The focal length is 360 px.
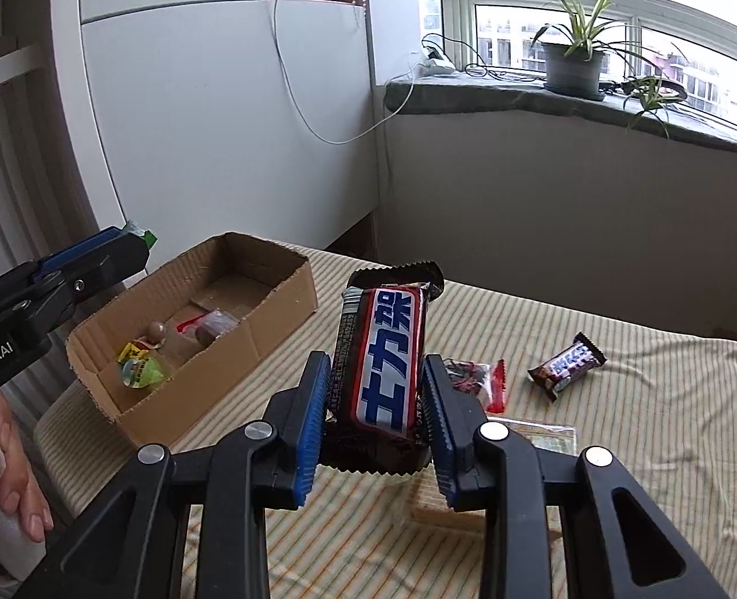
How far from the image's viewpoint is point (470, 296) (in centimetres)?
39.3

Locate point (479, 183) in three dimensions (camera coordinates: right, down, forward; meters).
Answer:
(0.246, -0.253, 0.732)

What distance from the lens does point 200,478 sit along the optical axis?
2.60 inches

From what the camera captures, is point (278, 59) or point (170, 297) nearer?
point (170, 297)

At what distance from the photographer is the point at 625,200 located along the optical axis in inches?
22.34

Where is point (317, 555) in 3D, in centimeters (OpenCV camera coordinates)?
(-3.4, 17.3, 19.3)

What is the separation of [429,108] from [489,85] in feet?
0.476

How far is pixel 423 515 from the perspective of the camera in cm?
19.3

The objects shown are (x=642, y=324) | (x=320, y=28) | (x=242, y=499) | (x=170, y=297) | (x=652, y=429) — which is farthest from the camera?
(x=642, y=324)

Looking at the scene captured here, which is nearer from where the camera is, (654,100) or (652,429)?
(652,429)

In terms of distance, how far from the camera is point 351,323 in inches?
4.46

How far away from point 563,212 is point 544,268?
0.145m

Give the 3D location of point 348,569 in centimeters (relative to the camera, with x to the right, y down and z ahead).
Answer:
(-1.3, 17.8, 18.5)

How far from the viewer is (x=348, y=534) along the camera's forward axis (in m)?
0.206

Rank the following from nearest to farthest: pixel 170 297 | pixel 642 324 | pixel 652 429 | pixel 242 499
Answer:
1. pixel 242 499
2. pixel 652 429
3. pixel 170 297
4. pixel 642 324

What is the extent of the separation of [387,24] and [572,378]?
85.0 centimetres

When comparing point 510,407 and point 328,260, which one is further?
point 328,260

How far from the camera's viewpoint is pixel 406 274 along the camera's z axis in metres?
0.140

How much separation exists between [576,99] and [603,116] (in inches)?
2.52

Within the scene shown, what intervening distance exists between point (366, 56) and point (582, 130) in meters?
0.495

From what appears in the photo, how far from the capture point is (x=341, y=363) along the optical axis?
4.12 inches

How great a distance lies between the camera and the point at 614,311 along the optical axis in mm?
708

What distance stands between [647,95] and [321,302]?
65.3 centimetres
